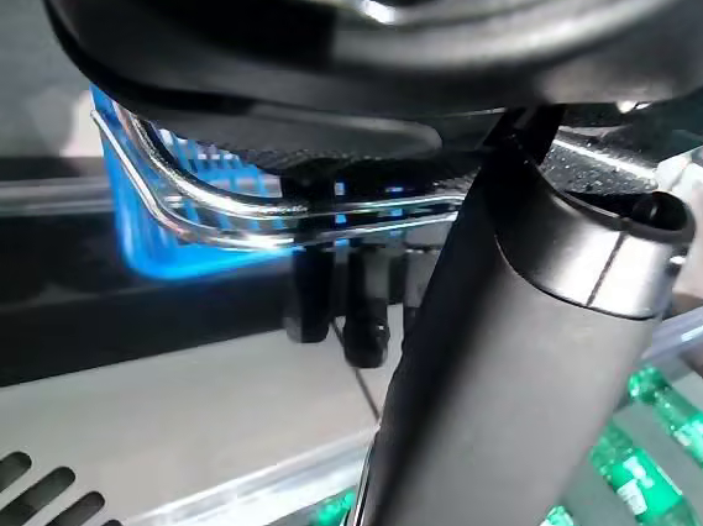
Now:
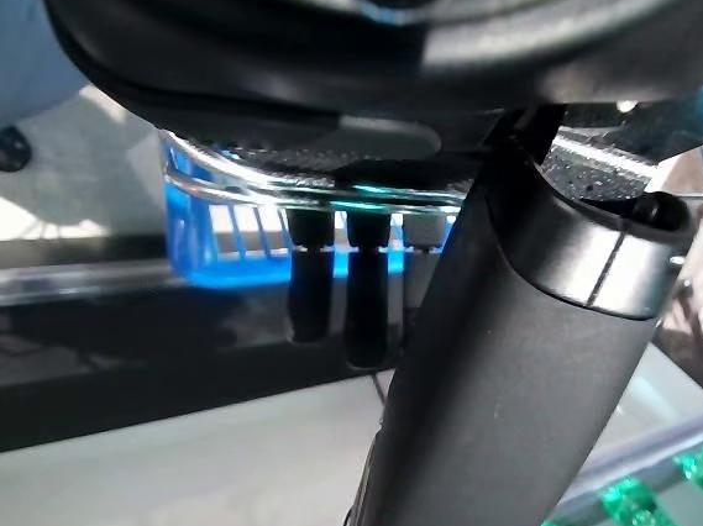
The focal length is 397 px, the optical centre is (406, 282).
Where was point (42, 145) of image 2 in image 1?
out of view
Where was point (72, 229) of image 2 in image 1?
out of view
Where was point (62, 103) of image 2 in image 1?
out of view
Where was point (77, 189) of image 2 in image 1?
out of view
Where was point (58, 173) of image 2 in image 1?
out of view
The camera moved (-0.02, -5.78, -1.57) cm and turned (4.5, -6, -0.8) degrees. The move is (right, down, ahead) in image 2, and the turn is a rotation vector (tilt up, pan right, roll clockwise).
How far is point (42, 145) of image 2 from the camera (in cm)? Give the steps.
Match in image 1: out of view, so can't triangulate
Depth ≈ 46.3 cm
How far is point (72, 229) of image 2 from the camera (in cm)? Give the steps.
Match in image 1: out of view, so can't triangulate
Depth ≈ 52.8 cm
